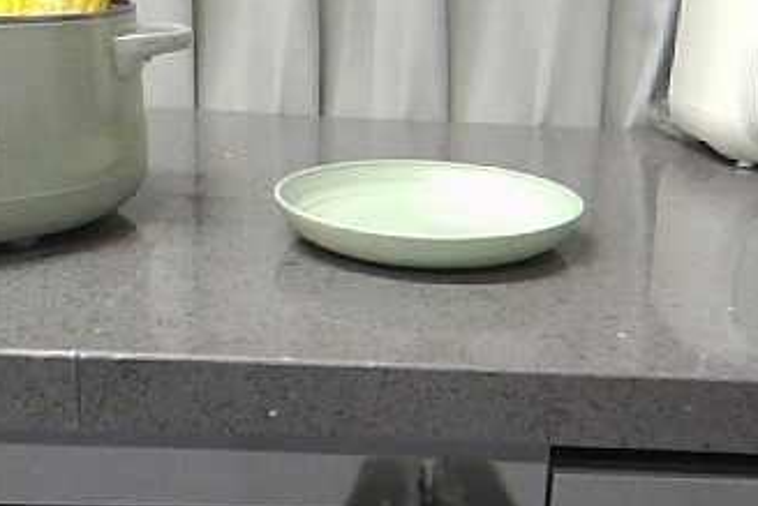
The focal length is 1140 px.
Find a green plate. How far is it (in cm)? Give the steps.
Pixel: (419, 213)
Edges: (287, 213), (581, 213)
Size in the image = 581 − 287 = 294 px
Actual size ≈ 18.0 cm
Depth = focal length × actual size ÷ size in the image = 1140 × 18.0 ÷ 294 = 69.8 cm
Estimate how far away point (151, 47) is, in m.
0.69
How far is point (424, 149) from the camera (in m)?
1.03
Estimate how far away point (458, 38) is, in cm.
114.2
